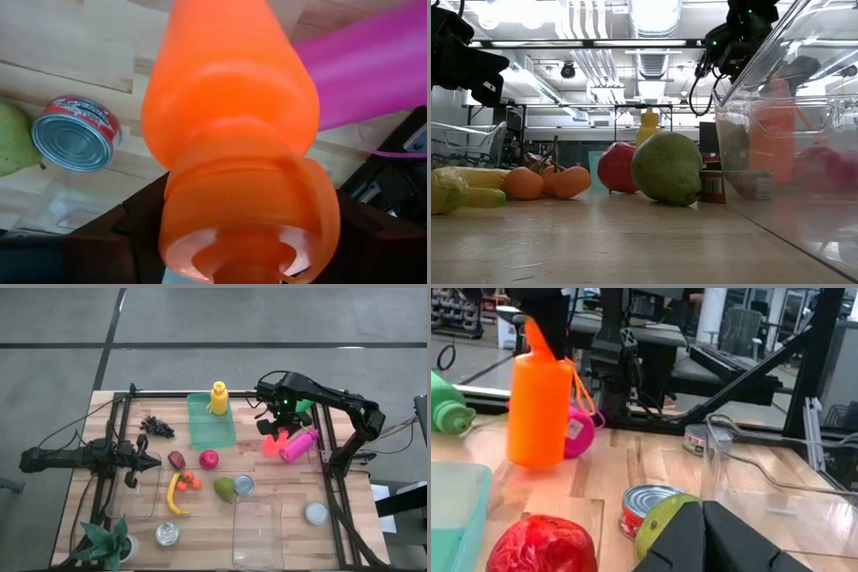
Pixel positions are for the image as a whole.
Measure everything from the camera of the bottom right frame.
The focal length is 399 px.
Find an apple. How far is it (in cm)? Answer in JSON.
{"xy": [543, 556], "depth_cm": 27.3}
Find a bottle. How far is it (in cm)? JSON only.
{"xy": [542, 395], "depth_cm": 47.8}
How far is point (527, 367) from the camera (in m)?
0.470
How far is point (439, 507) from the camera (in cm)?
39.8
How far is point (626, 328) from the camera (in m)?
0.697
